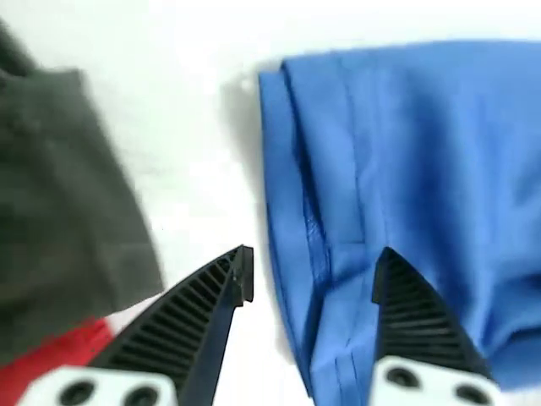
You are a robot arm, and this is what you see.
What distance separates the folded blue hem located at (338,169) from the spot at (135,71) (centimetres)? Answer in JSON. Answer: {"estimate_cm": 7}
In this photo, does the spot at (380,370) lie less than 5 cm from the point the shot was taken from? Answer in JSON. Answer: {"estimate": false}
Of the two, the spot at (135,71) and the spot at (523,189), which is closest to the camera? Answer in JSON. Answer: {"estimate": "spot at (135,71)"}
At what distance from the camera does the folded blue hem located at (338,169) appear (centimetres)? Answer in JSON. Answer: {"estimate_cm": 12}
What's the range from the camera to the spot at (322,367) (centimetres)? Answer in JSON. Answer: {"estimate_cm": 17}
